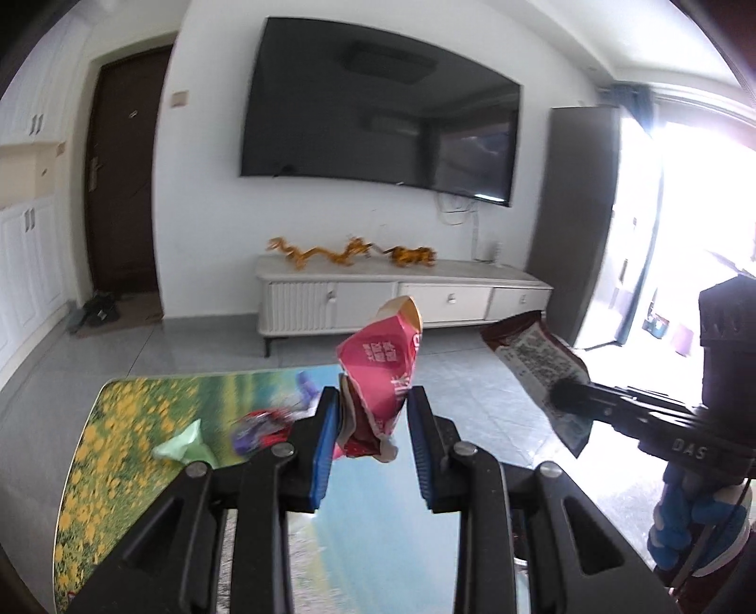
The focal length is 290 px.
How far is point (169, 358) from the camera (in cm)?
114.4
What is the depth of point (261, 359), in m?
1.275
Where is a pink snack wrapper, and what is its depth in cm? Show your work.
Location: (376, 359)
Endpoints: (343, 369), (410, 383)
Apparent span = sqrt((410 - 343)^2 + (383 - 369)^2) = 68 px
True span: about 2.8 cm
Depth = focal length * true span / apparent span = 290 * 2.8 / 68 = 11.9 cm
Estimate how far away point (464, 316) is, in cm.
157.6
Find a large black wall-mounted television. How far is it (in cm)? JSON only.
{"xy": [345, 101], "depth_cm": 106.4}
